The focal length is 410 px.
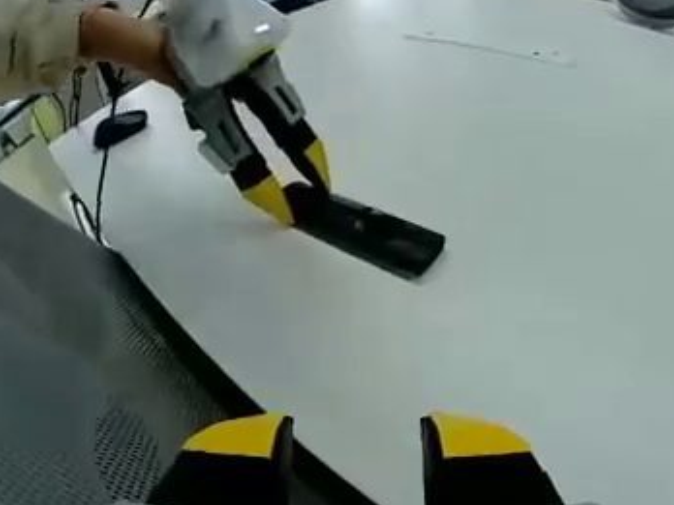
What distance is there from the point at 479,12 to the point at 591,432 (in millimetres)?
808

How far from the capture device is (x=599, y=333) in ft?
0.702

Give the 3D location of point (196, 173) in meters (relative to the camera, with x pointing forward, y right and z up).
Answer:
(0.438, -0.160, 0.088)

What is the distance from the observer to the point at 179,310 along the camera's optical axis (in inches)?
11.78

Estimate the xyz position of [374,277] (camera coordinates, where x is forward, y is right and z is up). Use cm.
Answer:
(28.5, 2.6, -1.8)

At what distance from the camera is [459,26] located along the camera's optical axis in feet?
2.102

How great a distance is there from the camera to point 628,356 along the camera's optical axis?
0.646 ft

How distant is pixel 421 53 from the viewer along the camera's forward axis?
1.855 ft

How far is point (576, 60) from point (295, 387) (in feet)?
1.895

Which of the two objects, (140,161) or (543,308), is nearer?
(543,308)

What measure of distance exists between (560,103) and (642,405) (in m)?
0.358

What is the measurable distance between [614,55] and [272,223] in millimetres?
590

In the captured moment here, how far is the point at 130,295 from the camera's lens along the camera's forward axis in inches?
13.03

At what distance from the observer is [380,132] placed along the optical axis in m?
0.417

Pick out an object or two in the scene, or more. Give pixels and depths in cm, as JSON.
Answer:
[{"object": "counter", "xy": [612, 271], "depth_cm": 24.1}, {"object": "remote control", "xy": [370, 233], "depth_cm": 30.5}]

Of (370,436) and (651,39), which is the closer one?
(370,436)

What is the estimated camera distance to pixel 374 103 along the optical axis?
46.7 centimetres

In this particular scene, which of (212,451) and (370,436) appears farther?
(370,436)
